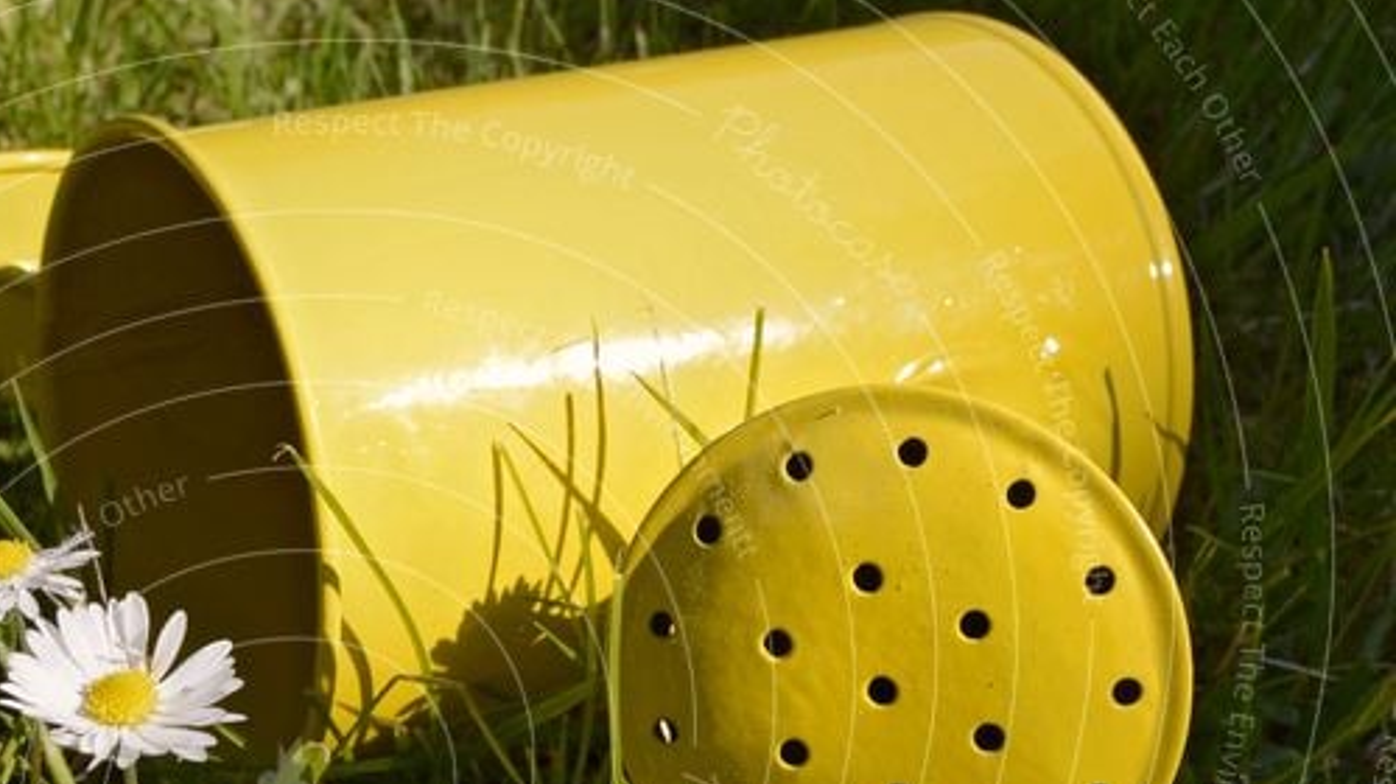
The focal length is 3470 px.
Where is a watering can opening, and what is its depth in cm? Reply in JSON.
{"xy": [183, 413], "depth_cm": 41.0}
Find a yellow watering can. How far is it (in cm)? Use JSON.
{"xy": [630, 407], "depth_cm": 35.4}
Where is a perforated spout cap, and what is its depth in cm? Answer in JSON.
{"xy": [902, 667], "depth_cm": 31.8}
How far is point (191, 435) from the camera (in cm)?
41.0
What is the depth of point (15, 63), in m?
0.484
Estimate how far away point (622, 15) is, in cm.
50.5
